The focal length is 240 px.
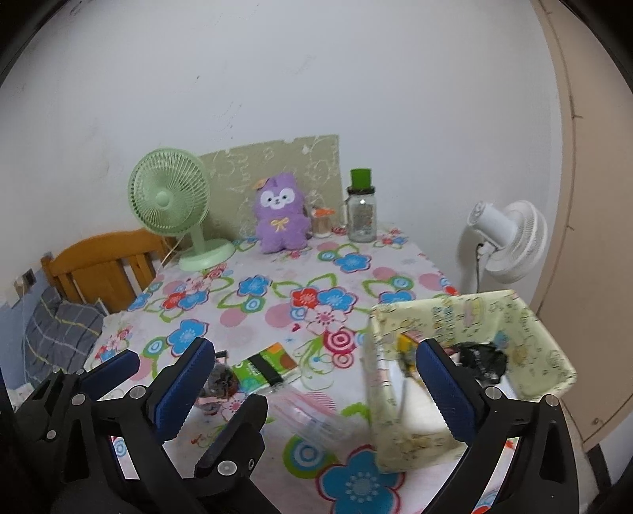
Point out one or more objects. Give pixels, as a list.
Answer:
- pale yellow patterned box (471,364)

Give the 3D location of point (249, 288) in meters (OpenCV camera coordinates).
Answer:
(-0.133, 0.035, 0.485)

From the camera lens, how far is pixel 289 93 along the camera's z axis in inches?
21.30

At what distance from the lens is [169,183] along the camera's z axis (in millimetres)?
431

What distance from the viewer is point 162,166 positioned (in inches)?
16.30

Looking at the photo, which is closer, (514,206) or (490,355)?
(490,355)

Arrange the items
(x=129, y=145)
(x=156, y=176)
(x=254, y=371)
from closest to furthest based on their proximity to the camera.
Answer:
1. (x=254, y=371)
2. (x=156, y=176)
3. (x=129, y=145)

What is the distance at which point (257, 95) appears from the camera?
0.537m

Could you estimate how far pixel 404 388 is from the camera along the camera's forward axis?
9.26 inches

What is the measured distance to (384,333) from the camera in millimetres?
256

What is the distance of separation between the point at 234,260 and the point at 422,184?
1.989 ft

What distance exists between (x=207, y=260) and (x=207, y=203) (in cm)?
16.0

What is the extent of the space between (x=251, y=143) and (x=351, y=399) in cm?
65.9

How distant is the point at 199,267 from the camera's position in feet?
1.922

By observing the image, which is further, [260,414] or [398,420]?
[398,420]

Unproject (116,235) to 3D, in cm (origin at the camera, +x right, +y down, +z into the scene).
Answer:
(-71.2, -12.9, 65.9)

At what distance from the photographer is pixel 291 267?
542mm

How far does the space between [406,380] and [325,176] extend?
0.586 m
